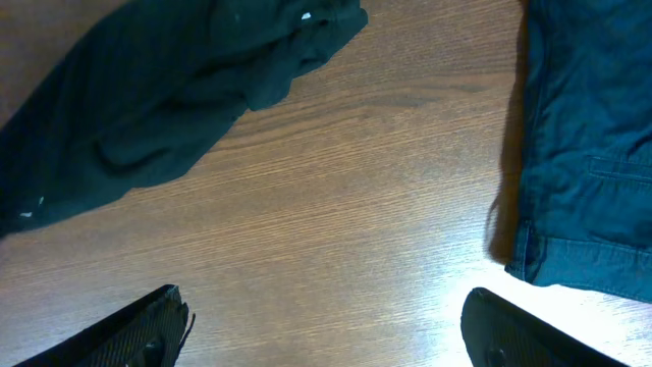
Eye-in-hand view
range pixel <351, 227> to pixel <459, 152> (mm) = 113
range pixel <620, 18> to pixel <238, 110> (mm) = 309
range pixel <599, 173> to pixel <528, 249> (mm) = 81
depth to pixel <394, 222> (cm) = 28.8
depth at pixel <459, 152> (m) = 0.281
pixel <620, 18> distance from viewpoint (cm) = 25.2
